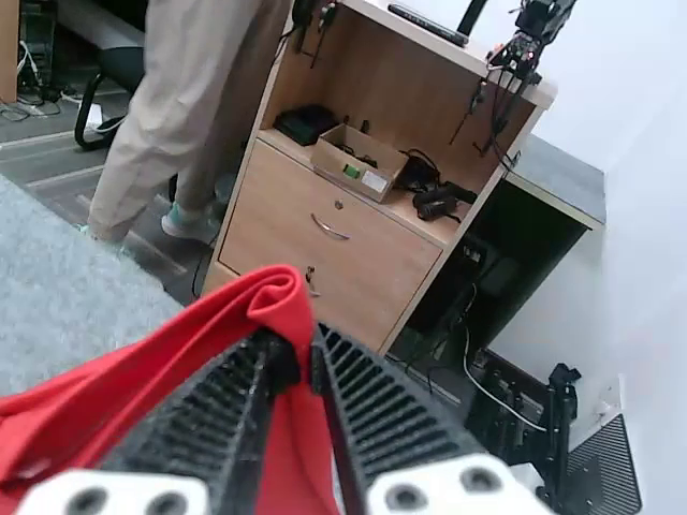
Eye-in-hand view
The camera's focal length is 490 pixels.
Need depth of point 377,251 from the camera. Report lengths in inches. Format: JSON
Answer:
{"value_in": 40.2}
Which is nearer to us in this shot, the wooden cabinet @ 323,241 or the grey felt-covered table @ 48,295? Format: JSON
Answer:
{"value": "grey felt-covered table"}
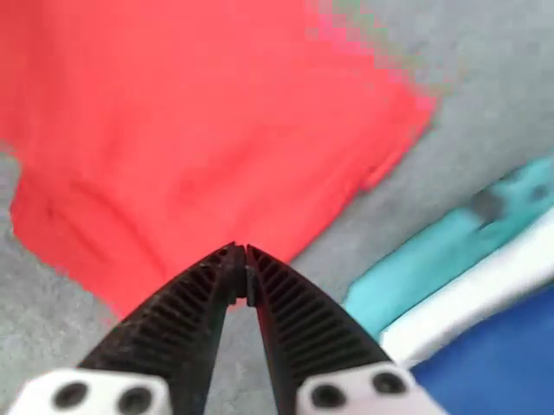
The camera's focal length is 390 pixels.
Need depth of point 266,226 from the camera. Report lengths in inches. Format: JSON
Answer:
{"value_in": 8.8}
Which is nearer to us in this shot, the blue shirt @ 511,371 or point 20,220? Format: JSON
Answer:
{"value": "blue shirt @ 511,371"}
